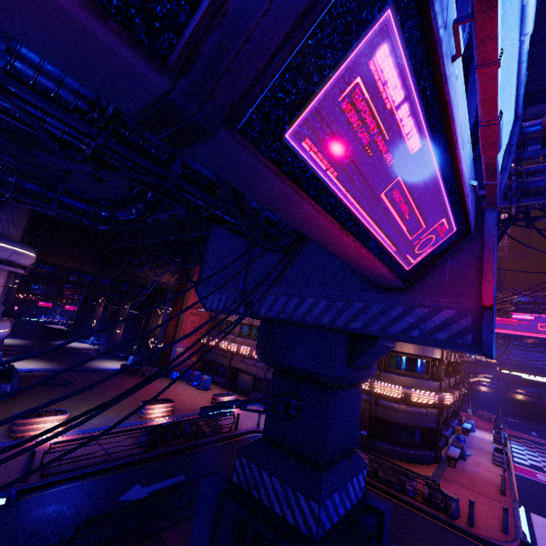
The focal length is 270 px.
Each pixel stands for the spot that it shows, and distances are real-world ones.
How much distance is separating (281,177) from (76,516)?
13319 millimetres

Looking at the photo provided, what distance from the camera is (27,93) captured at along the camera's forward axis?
11.6 feet

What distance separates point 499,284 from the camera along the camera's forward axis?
5666 centimetres

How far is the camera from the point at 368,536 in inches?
268

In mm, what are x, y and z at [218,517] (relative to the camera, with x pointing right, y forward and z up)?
(-1425, 7184, -6432)

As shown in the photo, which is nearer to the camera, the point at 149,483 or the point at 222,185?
the point at 222,185

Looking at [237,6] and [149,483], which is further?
[149,483]

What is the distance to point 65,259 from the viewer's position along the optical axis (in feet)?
77.0

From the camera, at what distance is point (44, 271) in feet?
83.9

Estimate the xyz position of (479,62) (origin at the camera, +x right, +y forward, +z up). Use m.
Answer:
(1.66, 2.20, 1.69)

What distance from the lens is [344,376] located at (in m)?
6.96

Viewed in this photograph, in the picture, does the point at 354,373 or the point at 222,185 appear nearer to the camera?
the point at 222,185

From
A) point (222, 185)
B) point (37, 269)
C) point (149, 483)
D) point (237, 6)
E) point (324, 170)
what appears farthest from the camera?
point (37, 269)

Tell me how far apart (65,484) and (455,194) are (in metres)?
15.8

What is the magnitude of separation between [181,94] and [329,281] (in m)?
5.34

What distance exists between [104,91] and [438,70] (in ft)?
7.82

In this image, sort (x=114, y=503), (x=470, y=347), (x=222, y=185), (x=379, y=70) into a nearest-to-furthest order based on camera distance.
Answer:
(x=379, y=70), (x=222, y=185), (x=470, y=347), (x=114, y=503)

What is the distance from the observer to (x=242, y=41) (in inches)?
57.4

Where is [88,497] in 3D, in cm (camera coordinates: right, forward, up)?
(-691, 1021, -841)

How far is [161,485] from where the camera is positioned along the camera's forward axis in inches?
461

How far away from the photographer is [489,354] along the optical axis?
15.8 ft

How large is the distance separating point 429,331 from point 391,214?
3132 millimetres

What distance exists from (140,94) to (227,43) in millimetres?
559
